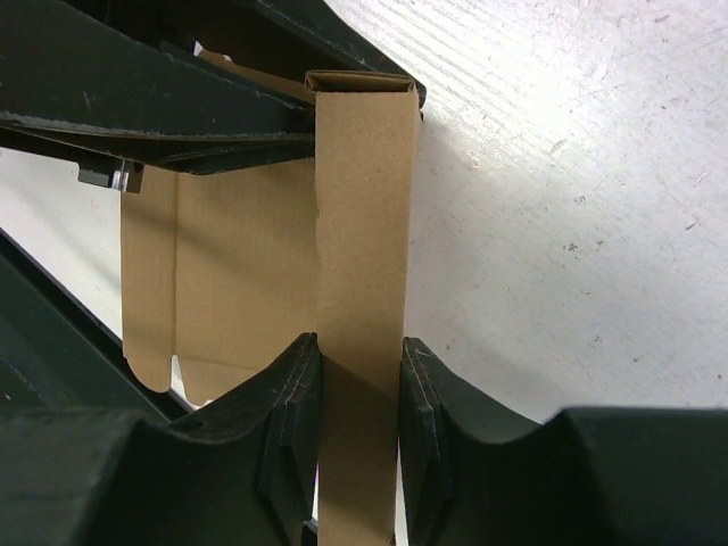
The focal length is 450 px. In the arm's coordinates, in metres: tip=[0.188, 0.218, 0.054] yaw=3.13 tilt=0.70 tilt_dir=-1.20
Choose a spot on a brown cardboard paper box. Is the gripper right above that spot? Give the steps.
Brown cardboard paper box: pixel (233, 270)
Going straight down, the gripper lands at: (391, 288)
Gap right in the picture ~ -0.068 m
Gap up in the picture ~ 0.007 m
Picture right, in the arm's axes = (cos(yaw), sin(yaw)) = (cos(3.13), sin(3.13)) = (-1.000, 0.012)
Picture up, in the arm's axes = (-sin(yaw), cos(yaw)) = (-0.012, -1.000)
Move = gap right * picture right + gap up * picture up = -0.068 * (-1.000, 0.012) + 0.007 * (-0.012, -1.000) = (0.068, -0.008) m
New position = tip + move = (0.188, 0.218) + (0.068, -0.008) = (0.256, 0.210) m
Distance to move = sqrt(0.068**2 + (-0.008)**2) = 0.068 m
Lined up (within 0.02 m)? 0.068 >= 0.02, so no
